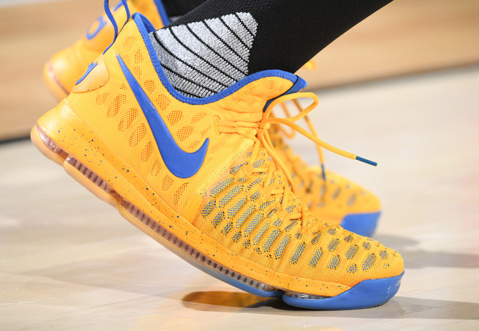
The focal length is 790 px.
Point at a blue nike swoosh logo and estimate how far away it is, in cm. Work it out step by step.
Pixel: (163, 134)
Edge pixels: (117, 54), (193, 174)
Apparent span = √((193 − 117)² + (174 − 54)²) = 142 px
Real span ≈ 11.3 cm
Distance = focal length × real span / apparent span = 790 × 11.3 / 142 = 62.9 cm
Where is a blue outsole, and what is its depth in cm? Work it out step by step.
Pixel: (334, 303)
Edge pixels: (197, 267), (393, 295)
Apparent span = √((393 − 197)² + (295 − 267)²) = 198 px
Real span ≈ 15.8 cm
Distance = focal length × real span / apparent span = 790 × 15.8 / 198 = 63.0 cm
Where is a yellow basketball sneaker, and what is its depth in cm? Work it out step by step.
Pixel: (211, 178)
Edge pixels: (76, 85), (384, 300)
Apparent span = √((384 − 76)² + (300 − 85)²) = 376 px
Real span ≈ 30.1 cm
Distance = focal length × real span / apparent span = 790 × 30.1 / 376 = 63.2 cm
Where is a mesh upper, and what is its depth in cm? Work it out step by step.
Pixel: (223, 172)
Edge pixels: (93, 69), (361, 279)
Apparent span = √((361 − 93)² + (279 − 69)²) = 340 px
Real span ≈ 27.3 cm
Distance = focal length × real span / apparent span = 790 × 27.3 / 340 = 63.4 cm
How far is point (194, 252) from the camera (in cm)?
62.9
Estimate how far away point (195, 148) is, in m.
0.628
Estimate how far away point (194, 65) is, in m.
0.627
